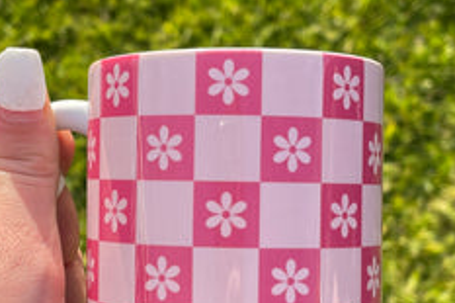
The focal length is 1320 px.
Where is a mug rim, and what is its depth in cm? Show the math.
Position in the image: (235, 47)
Opposite edges: (94, 59), (379, 63)
Apparent size = sqrt((379 - 94)**2 + (63 - 59)**2) = 285 px
True size ~ 8.2 cm
Distance from the camera = focal length * true size / apparent size = 1320 * 8.2 / 285 = 38.0 cm
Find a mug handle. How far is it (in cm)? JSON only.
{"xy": [79, 126], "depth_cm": 33.6}
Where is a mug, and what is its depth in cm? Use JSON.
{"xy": [233, 245], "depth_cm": 29.3}
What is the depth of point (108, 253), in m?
0.310
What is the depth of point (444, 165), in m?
0.502
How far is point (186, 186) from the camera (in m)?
0.294
